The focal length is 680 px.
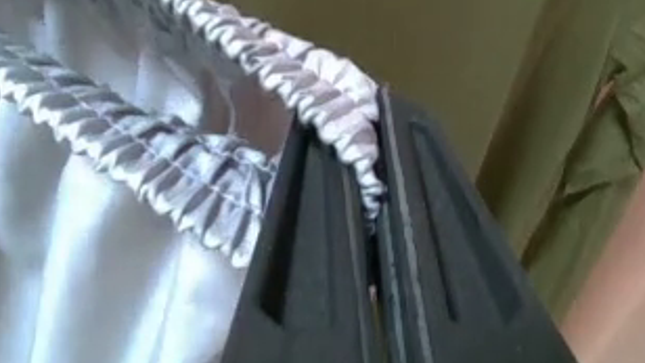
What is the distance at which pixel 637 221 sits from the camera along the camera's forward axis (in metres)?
0.68

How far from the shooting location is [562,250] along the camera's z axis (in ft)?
1.86

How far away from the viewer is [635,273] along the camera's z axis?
2.311 feet

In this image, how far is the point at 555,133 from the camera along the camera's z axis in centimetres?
48.4

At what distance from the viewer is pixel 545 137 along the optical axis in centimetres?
48.8
